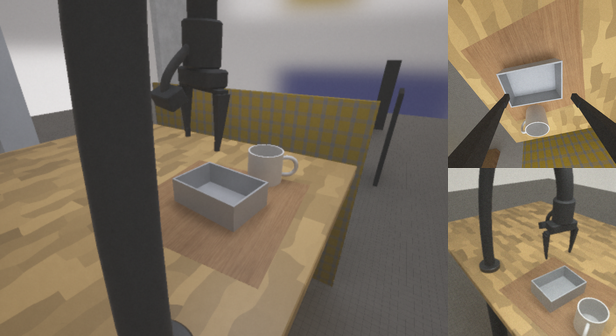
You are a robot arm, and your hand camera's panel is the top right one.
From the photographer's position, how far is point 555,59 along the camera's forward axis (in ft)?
0.615

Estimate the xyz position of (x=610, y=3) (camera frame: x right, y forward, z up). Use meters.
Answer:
(0.181, 0.159, 0.186)

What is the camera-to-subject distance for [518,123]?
0.341m

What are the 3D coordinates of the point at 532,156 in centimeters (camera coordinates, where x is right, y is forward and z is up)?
(0.1, 45.2, -47.7)

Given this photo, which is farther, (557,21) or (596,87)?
(596,87)

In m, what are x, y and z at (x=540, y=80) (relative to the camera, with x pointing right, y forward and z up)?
(0.029, 0.237, 0.011)

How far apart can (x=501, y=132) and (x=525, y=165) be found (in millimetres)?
1270

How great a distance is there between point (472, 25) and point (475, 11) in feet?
0.097

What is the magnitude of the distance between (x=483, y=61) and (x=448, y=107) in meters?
1.524

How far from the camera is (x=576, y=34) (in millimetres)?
184

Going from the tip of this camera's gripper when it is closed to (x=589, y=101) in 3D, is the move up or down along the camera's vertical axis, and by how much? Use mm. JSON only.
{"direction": "down", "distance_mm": 57}

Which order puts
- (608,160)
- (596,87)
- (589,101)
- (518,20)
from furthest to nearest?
(608,160), (589,101), (596,87), (518,20)

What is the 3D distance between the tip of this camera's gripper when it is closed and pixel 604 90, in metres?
0.320

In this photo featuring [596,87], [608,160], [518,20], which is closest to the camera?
[518,20]

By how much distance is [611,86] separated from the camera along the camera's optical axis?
0.856 ft

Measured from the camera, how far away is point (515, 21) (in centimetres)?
16.8

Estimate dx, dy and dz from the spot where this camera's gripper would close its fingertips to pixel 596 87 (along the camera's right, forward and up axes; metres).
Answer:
(0.230, 0.164, 0.004)

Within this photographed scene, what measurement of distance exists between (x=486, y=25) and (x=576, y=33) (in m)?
0.231

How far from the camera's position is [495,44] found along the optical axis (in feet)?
0.618

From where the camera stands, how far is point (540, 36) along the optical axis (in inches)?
7.20

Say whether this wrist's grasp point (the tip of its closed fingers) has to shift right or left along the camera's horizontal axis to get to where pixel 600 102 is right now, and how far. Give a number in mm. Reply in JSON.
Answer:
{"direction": "right", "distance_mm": 284}

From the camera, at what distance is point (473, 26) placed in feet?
0.559

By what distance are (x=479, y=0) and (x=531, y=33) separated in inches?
5.11

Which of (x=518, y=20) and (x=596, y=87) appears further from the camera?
(x=596, y=87)

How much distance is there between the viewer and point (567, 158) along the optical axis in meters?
0.401

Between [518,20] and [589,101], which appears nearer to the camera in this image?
[518,20]

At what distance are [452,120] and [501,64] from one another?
1786 mm
